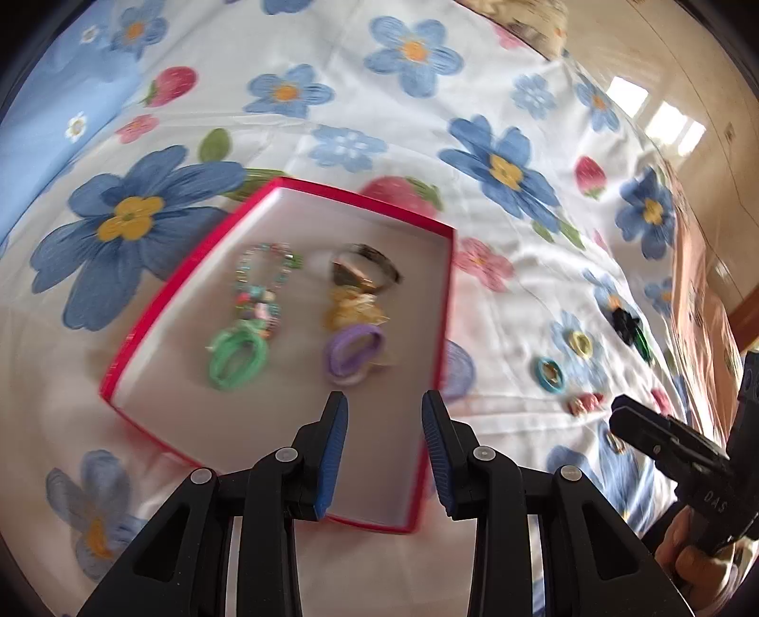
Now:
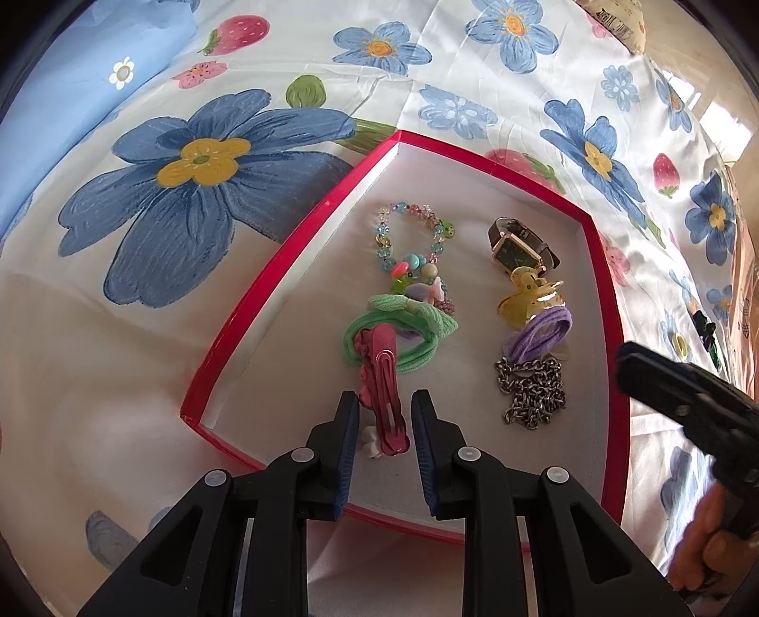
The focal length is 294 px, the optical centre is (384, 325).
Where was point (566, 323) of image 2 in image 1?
[376, 335]
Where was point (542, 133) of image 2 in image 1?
[440, 154]
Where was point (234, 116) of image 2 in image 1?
[157, 174]
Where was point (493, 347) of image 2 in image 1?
[311, 354]
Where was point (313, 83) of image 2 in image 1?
[222, 137]
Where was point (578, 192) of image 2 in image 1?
[462, 207]
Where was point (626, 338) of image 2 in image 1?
[482, 343]
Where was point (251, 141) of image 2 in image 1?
[164, 199]
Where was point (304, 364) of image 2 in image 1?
[174, 367]
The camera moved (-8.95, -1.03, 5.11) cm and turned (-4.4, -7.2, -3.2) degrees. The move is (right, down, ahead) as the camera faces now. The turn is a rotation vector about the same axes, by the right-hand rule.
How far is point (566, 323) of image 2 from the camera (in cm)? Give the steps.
Match in image 1: (376, 335)
Lens distortion: too large to triangulate
Estimated depth ≈ 15.5 cm
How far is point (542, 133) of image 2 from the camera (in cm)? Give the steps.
Match in image 1: (440, 154)
Lens distortion: too large to triangulate
Estimated depth ≈ 35.4 cm
